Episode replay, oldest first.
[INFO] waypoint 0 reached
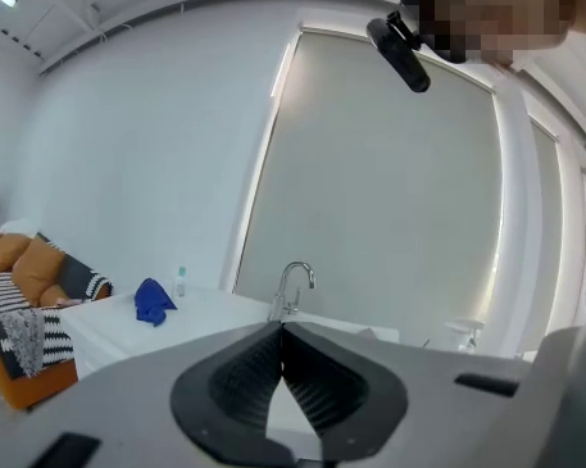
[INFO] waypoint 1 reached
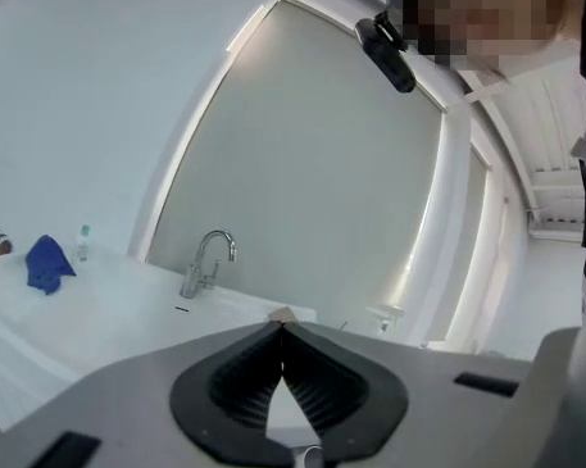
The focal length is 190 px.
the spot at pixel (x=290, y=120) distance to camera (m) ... 0.869
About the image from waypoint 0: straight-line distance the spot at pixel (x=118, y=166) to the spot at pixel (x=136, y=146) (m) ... 0.159
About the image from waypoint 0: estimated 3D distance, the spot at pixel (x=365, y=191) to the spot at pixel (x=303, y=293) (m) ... 0.579
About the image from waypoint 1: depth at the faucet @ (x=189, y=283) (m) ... 0.563
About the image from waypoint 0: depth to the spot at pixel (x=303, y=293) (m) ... 0.914
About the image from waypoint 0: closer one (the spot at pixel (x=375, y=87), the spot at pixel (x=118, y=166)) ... spot at pixel (x=118, y=166)
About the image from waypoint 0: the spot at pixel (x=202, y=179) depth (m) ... 0.786
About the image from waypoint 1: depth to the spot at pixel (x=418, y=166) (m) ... 1.217
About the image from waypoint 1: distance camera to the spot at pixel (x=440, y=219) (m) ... 1.214
